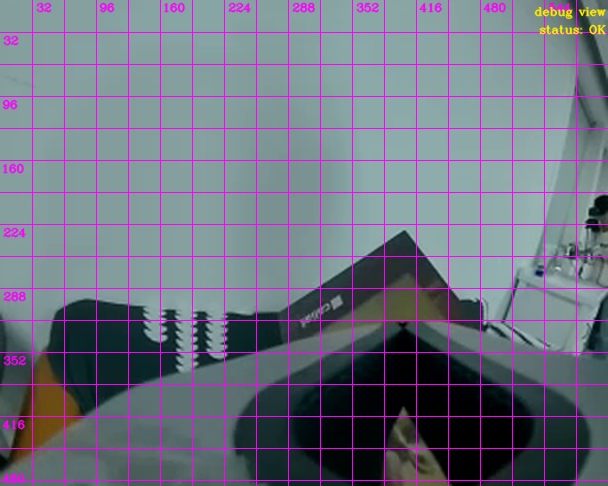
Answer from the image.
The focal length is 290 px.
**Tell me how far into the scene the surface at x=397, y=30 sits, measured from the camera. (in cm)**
64.5 cm

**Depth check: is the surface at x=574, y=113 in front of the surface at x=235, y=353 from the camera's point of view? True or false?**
False

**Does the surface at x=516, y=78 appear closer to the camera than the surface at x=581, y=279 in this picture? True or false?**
True

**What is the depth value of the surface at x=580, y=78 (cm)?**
152.4 cm

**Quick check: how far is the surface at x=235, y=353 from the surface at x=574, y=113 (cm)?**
314.3 cm

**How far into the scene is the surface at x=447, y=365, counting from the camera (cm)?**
8.3 cm

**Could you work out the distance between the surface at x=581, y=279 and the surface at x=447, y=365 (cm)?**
249.7 cm

